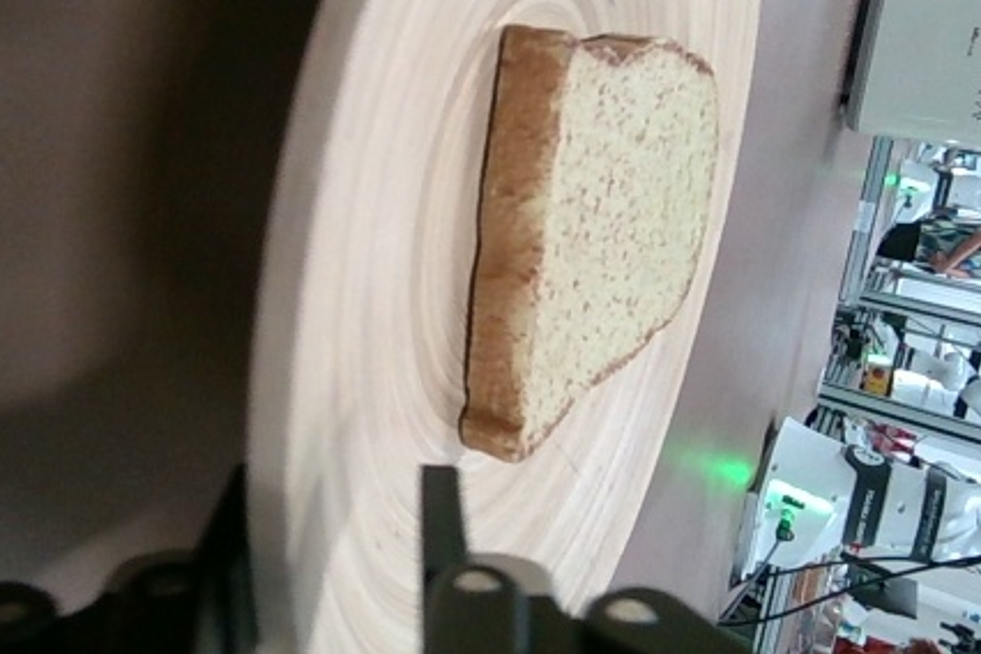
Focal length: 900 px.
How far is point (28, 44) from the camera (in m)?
0.132
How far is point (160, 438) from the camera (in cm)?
17.4
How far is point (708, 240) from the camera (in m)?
0.400
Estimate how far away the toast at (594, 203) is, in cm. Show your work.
Actual span ≈ 11.4 cm
Opposite edges: (573, 409), (613, 35)
Span in the image = sqrt((613 - 573)^2 + (409 - 35)^2) = 376 px
Distance from the camera = focal length * actual span / span in the image = 900 * 11.4 / 376 = 27.3 cm
